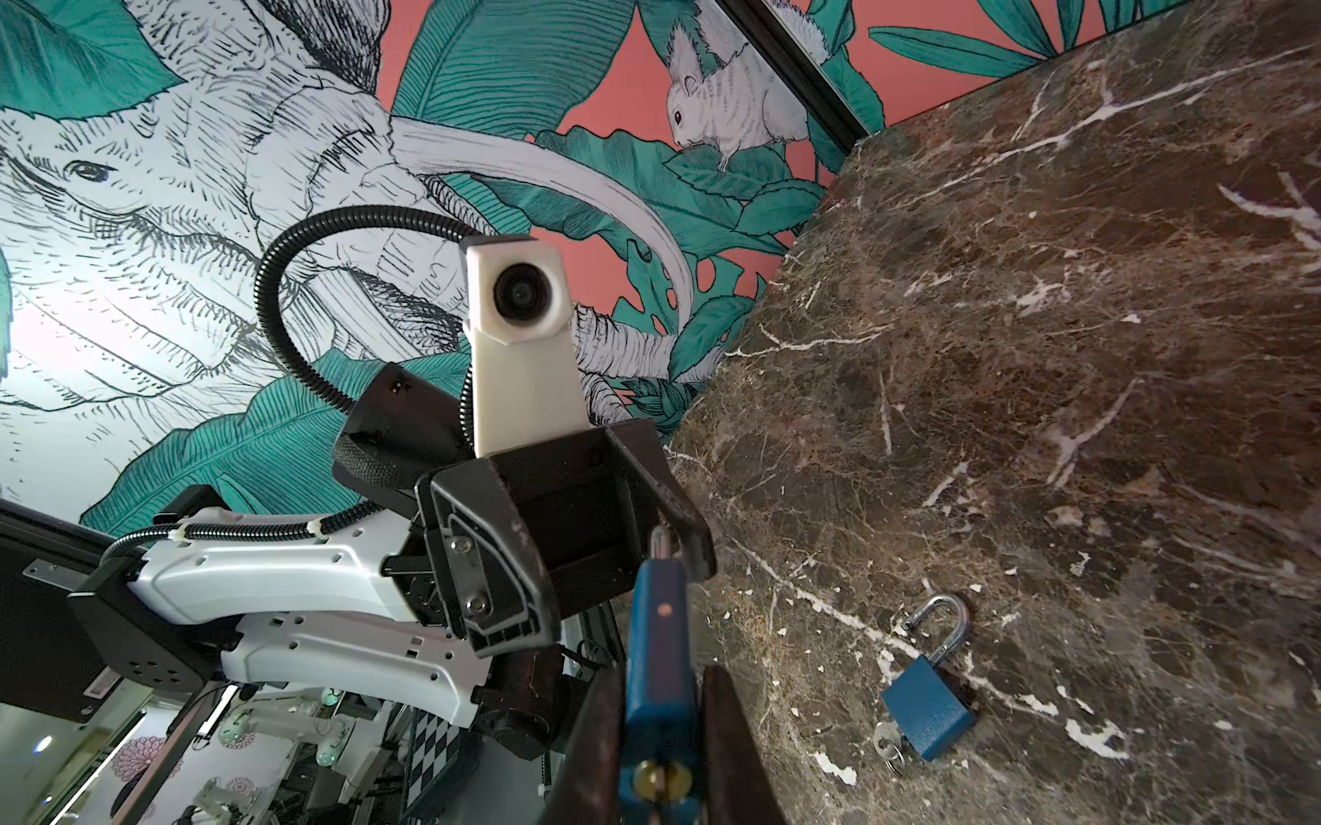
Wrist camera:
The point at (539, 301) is 28.4 cm above the tabletop.
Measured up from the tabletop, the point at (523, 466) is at 25.9 cm.
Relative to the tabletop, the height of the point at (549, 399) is 26.2 cm.
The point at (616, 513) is 21.4 cm above the tabletop.
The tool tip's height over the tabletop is 23.4 cm.
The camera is 29.4 cm above the tabletop.
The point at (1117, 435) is 0.0 cm above the tabletop.
